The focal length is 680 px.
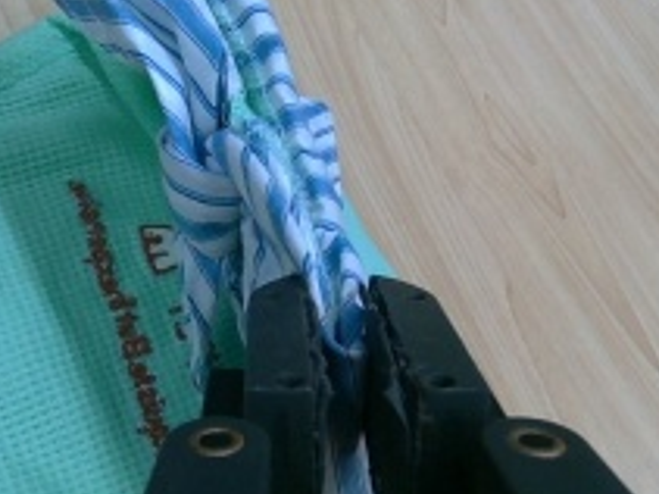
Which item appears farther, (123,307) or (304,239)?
(123,307)

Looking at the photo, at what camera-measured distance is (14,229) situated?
0.577ft

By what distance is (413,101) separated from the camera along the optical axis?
0.276m

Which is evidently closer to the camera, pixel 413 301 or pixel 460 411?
pixel 460 411

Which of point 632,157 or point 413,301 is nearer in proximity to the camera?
point 413,301

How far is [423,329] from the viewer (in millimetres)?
86

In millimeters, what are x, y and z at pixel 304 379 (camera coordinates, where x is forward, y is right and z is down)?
(73, -3, 15)

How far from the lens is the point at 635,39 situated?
38.2 centimetres

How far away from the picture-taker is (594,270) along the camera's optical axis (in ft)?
0.916

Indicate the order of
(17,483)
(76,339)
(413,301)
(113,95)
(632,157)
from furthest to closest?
1. (632,157)
2. (113,95)
3. (76,339)
4. (17,483)
5. (413,301)

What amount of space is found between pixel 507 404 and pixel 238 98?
156 mm

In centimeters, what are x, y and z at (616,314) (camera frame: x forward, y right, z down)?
(27.3, 11.2, 2.7)

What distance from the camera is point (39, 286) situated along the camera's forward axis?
6.78 inches

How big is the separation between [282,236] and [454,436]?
0.038 meters

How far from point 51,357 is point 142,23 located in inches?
3.73

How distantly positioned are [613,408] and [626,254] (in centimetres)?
7.3

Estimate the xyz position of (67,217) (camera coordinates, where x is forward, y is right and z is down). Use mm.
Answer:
(184, -73, -8)

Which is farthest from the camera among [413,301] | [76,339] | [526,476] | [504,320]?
[504,320]

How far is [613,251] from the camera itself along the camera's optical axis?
0.290 meters

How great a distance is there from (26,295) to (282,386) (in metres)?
0.121

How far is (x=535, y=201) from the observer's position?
0.282 m

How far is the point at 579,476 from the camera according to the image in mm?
63

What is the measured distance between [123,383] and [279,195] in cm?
9.7
